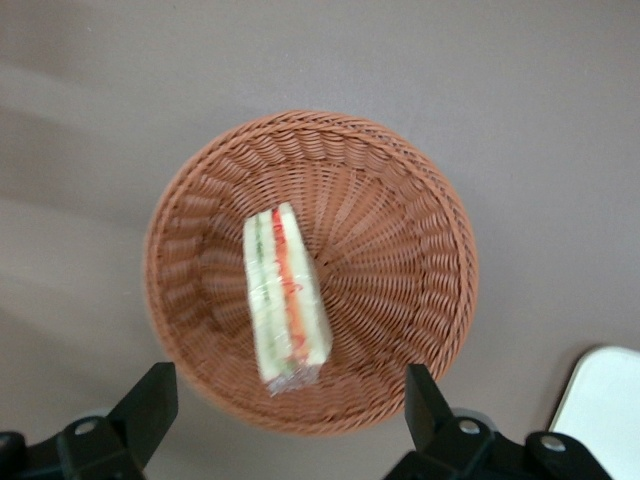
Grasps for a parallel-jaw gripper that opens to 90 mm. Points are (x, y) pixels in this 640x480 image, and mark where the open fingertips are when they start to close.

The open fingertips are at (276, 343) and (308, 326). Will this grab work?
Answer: No

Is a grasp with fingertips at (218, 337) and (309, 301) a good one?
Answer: No

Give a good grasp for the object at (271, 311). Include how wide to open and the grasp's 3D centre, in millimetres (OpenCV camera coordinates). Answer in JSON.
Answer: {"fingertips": [[241, 331], [336, 299]], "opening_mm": 78, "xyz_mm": [-27, 54, 298]}

